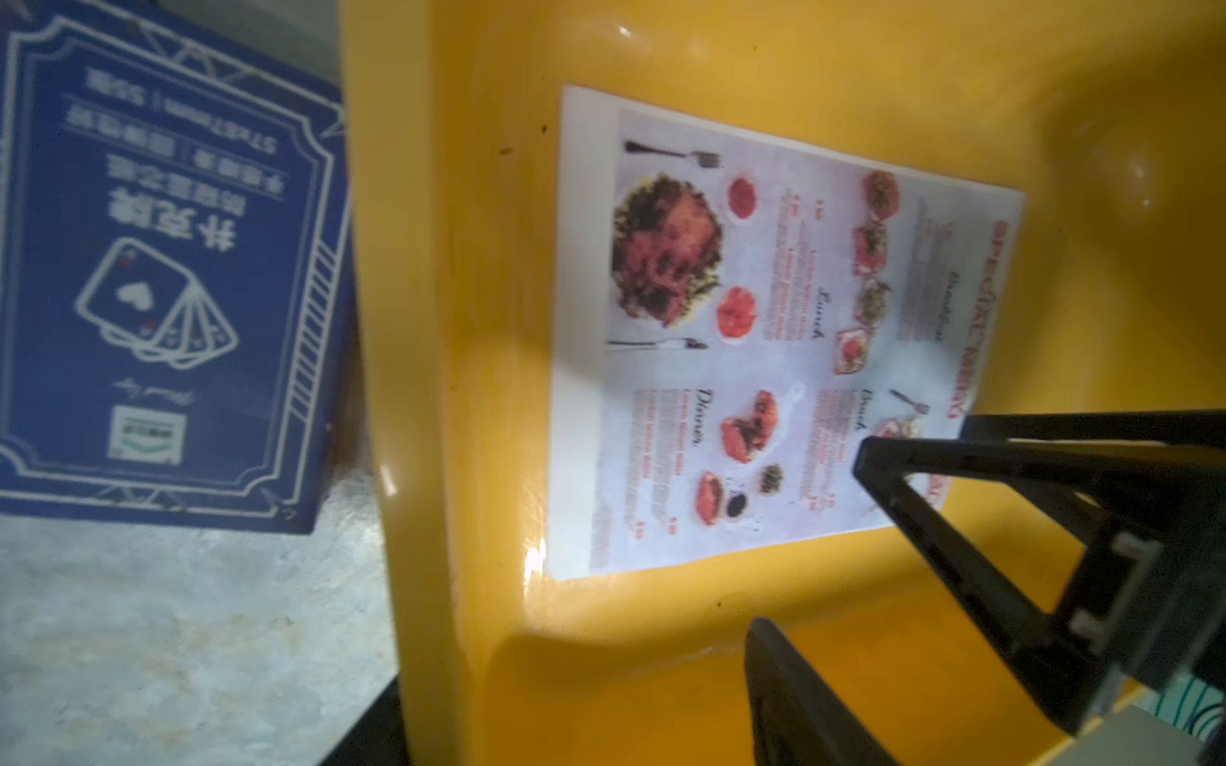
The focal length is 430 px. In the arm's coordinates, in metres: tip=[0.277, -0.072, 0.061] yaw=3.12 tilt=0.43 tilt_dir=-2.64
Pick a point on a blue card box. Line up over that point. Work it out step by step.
Blue card box: at (166, 265)
Spot straight below the gripper: (548, 517)
Offset right in the picture ≈ -0.075 m
Offset up in the picture ≈ 0.073 m
Picture right, in the arm's axes = (cos(yaw), sin(yaw)) = (cos(3.12), sin(3.12)) = (-1.000, 0.022)
Picture up, in the arm's axes = (-sin(yaw), cos(yaw)) = (-0.022, -1.000)
Move = offset right * picture right + offset up * picture up = -0.075 * (-1.000, 0.022) + 0.073 * (-0.022, -1.000) = (0.073, -0.075) m
Target = tip + move = (0.277, -0.072) + (0.073, -0.075) = (0.350, -0.147) m
Distance to move = sqrt(0.073^2 + (-0.075)^2) = 0.105 m
Lined up already (within 0.02 m)? 0.105 >= 0.02, so no
